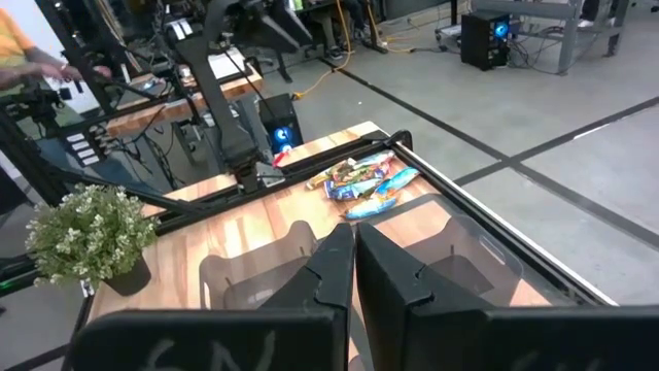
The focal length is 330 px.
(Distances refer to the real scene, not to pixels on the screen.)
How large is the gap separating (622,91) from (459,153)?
1425mm

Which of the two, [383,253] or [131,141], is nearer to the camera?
[383,253]

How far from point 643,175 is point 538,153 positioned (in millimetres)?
510

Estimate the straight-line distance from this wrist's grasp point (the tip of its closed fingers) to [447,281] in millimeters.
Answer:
42

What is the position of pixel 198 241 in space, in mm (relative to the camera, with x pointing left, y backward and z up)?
(283, -732, -126)

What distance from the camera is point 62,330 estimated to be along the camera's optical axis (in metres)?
1.691

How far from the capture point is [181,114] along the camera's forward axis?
1.616 m

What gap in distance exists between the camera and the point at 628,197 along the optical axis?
167.8 centimetres

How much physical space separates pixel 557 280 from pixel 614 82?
3.047 metres

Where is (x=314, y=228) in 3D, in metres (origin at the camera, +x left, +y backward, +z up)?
(0.027, -0.689, -0.091)

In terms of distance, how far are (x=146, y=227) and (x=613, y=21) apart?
414.7cm

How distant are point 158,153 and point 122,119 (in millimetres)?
237

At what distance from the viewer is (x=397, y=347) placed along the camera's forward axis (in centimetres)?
6.8

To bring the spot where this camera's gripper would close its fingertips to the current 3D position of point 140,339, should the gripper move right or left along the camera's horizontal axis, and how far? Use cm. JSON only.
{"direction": "left", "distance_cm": 3.0}

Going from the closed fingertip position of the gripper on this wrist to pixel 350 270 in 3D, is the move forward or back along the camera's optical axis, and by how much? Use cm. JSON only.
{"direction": "back", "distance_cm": 3.6}

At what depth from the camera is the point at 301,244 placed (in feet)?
2.021

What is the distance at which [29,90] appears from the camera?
1505 millimetres

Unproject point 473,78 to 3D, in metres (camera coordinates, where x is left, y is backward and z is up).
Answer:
(-1.409, -3.251, 1.016)

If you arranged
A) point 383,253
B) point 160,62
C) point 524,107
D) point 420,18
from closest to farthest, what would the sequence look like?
point 383,253 → point 160,62 → point 524,107 → point 420,18

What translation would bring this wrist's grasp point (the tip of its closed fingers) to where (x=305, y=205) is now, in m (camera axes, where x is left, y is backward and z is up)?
(0.061, -0.648, -0.031)

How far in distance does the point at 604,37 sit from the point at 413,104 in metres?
2.043

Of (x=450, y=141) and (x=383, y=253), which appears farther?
(x=450, y=141)

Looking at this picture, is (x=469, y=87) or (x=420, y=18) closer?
(x=469, y=87)

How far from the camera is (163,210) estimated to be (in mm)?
828

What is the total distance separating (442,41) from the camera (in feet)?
13.801

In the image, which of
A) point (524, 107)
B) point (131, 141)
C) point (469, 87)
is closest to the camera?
point (131, 141)

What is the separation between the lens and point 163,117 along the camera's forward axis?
159.6 centimetres
